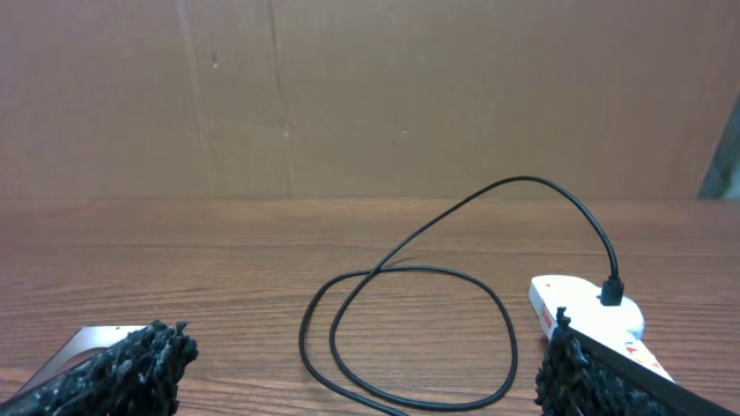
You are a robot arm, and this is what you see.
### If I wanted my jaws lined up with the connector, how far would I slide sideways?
18.8 centimetres right

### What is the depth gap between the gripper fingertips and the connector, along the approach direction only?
16.2 centimetres

